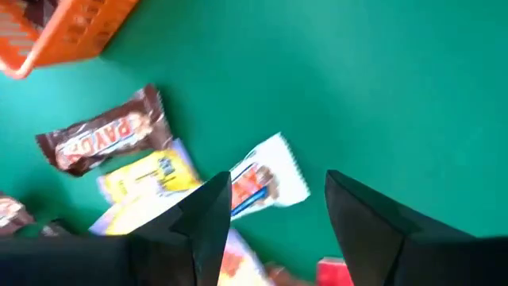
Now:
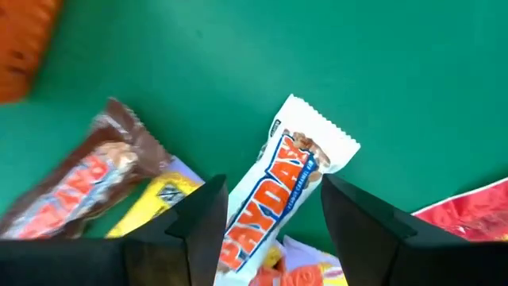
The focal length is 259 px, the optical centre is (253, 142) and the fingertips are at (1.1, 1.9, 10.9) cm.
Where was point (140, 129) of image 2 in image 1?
[160, 115]
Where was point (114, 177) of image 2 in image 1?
[132, 139]
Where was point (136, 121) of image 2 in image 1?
[159, 106]
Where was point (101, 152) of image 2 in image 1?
[131, 118]
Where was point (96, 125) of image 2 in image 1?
[134, 97]
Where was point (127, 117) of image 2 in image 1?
[154, 101]
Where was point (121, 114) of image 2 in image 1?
[152, 97]
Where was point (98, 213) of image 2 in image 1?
[115, 156]
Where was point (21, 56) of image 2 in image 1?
[108, 26]
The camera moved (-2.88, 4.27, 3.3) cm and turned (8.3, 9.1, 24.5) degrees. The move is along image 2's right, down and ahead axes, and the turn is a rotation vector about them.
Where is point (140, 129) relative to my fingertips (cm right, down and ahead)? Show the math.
Same point in image 1: (160, 115)
Lens distortion: small
Without the rotation = (160, 115) rotated by (-8.3, -9.1, -24.5) degrees = (116, 204)
Shift in y = 204 − 129 = 75 px
Pixels from centre = 204 − 142 = 62 px
Depth = (focal length × move down − pixels from centre × move ahead) ÷ shift = (259 × 4.27 − 62 × 3.3) ÷ 75 = (1105.93 − 204.6) ÷ 75 = 901.33 ÷ 75 = 12.0 cm
Right of the camera = (x − centre x) × depth ÷ focal length = (140 − 253) × 12.0 ÷ 259 = -5.2 cm
Down from the camera = (y − centre y) × depth ÷ focal length = (129 − 142) × 12.0 ÷ 259 = -0.6 cm
Offset = (right, down, depth) − fingertips = (-5.2, -0.6, 12.0) − (1.1, 1.9, 10.9) = (-6.3, -2.5, 1.1) cm
Is that point where the fingertips would close? no
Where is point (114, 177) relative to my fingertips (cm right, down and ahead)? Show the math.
Same point in image 1: (132, 139)
Lens distortion: small
Without the rotation = (132, 139) rotated by (-8.3, -9.1, -24.5) degrees = (94, 243)
Shift in y = 243 − 177 = 66 px
Pixels from centre = 243 − 142 = 101 px
Depth = (focal length × move down − pixels from centre × move ahead) ÷ shift = (259 × 4.27 − 101 × 3.3) ÷ 66 = (1105.93 − 333.3) ÷ 66 = 772.63 ÷ 66 = 11.7 cm
Right of the camera = (x − centre x) × depth ÷ focal length = (114 − 253) × 11.7 ÷ 259 = -6.3 cm
Down from the camera = (y − centre y) × depth ÷ focal length = (177 − 142) × 11.7 ÷ 259 = 1.6 cm
Offset = (right, down, depth) − fingertips = (-6.3, 1.6, 11.7) − (1.1, 1.9, 10.9) = (-7.4, -0.3, 0.8) cm
Is that point where the fingertips would close? no
